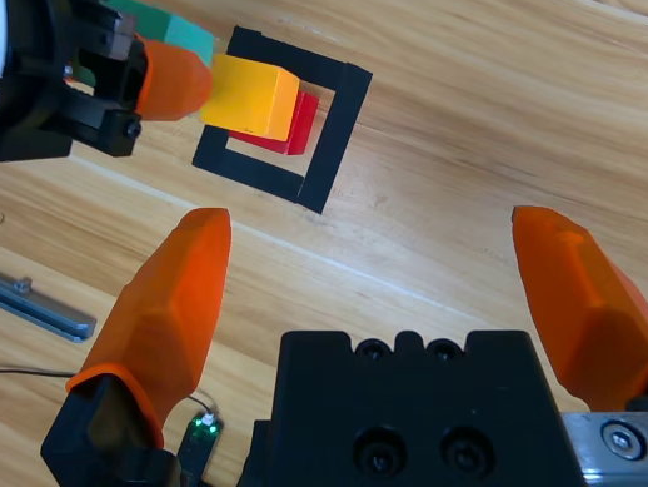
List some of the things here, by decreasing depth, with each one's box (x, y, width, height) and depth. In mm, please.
1. red block: [229, 93, 90, 62], 313 mm
2. yellow block: [200, 54, 99, 87], 261 mm

